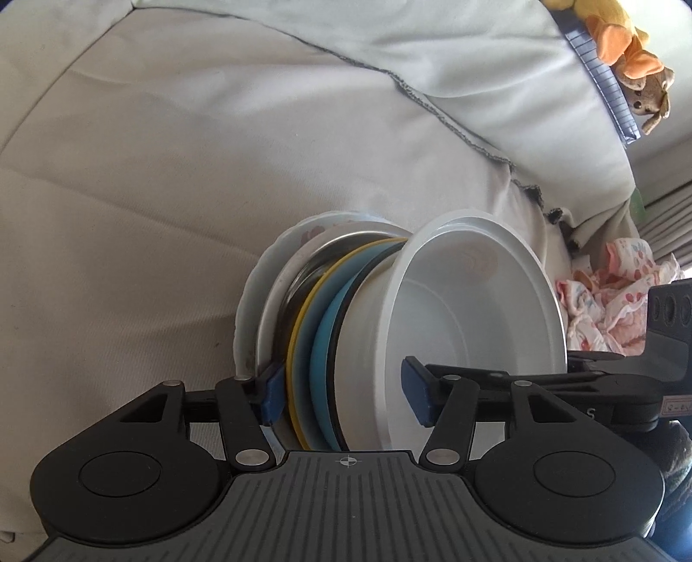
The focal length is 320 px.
<question>In three-dimensional space, how far apart are point (x=246, y=170) and point (x=191, y=359)?
[A] 5.7 inches
[B] 21.4 inches
[C] 11.1 inches</question>
<answer>A</answer>
<question>I want to know how far point (x=246, y=170) is from the camera.
[A] 19.1 inches
[B] 9.2 inches
[C] 4.4 inches</question>
<answer>B</answer>
<question>What's the range from the camera to point (x=526, y=116)?
[A] 18.1 inches
[B] 9.1 inches</question>
<answer>A</answer>
